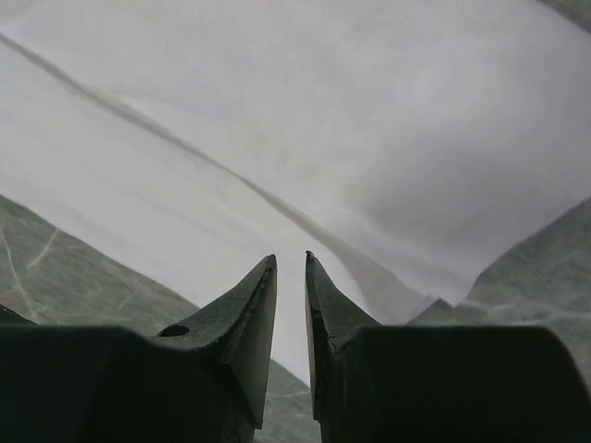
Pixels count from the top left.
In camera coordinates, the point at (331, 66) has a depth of 5.9 inches.
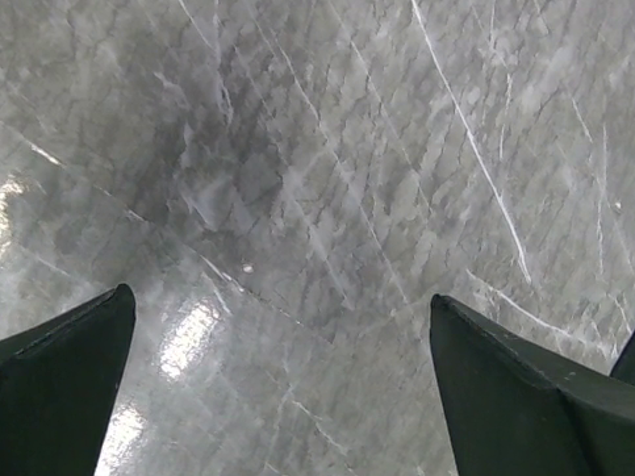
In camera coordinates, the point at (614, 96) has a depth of 12.6 inches.
